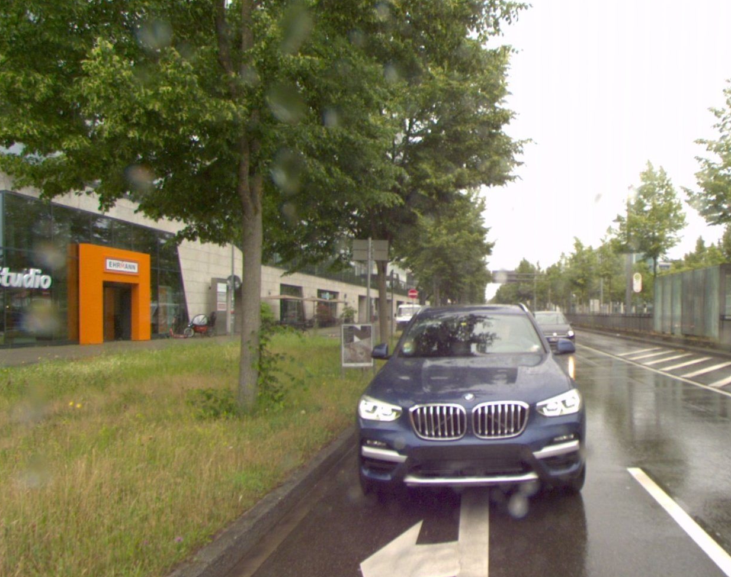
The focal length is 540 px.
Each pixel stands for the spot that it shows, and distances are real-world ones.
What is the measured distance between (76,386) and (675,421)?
10.0m

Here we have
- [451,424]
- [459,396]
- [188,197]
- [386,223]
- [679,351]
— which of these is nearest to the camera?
[451,424]

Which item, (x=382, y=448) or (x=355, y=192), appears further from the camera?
(x=355, y=192)

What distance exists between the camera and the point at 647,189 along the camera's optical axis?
24.0 meters

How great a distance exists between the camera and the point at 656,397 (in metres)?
9.02

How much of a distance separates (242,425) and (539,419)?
4.43m

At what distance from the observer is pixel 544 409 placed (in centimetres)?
381

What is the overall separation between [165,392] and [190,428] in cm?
295

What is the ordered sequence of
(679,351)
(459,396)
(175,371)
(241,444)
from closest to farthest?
1. (459,396)
2. (241,444)
3. (175,371)
4. (679,351)

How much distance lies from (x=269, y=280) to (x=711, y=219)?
33.4 metres

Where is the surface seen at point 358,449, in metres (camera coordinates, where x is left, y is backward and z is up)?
(0.01, -4.02, -1.19)

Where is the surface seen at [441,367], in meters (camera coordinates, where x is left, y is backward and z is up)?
(-0.97, -6.41, -0.95)

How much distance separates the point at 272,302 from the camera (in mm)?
43694

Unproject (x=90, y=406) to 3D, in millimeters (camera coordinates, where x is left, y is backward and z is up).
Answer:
(3797, -8907, -1760)

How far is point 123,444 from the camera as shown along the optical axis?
651 cm

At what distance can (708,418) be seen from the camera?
701 centimetres

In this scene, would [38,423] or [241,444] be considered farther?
[38,423]

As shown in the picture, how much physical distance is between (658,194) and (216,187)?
76.4 ft

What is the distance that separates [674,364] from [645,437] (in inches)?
373

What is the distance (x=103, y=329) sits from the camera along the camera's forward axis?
82.9 feet

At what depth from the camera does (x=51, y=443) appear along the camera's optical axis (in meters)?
6.63

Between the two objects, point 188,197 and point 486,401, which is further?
point 188,197

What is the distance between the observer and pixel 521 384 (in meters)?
4.29
